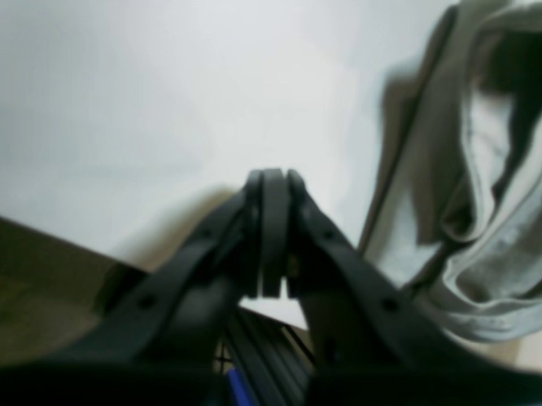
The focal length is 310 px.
From the viewpoint of this photo, point (118, 237) is 11.6 centimeters away.
A straight line from point (152, 62) to point (199, 213) would be 5.8 centimeters long.
The camera's distance to point (3, 142) comes out to 9.2 centimeters.
In this image, the depth of point (152, 62) is roughly 10.3 centimeters.
In the comparison between point (355, 186) and point (199, 213), the closer to the camera is point (199, 213).
